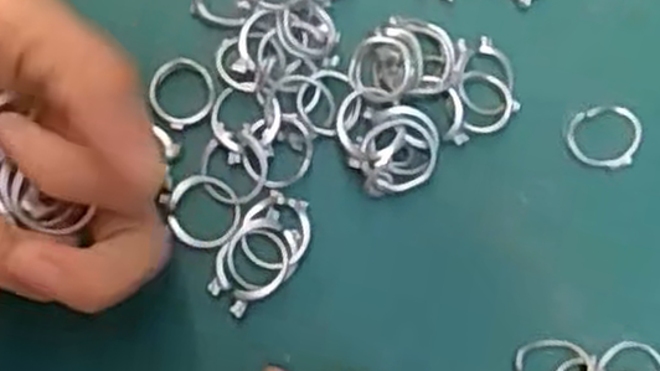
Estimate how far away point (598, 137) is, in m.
0.295
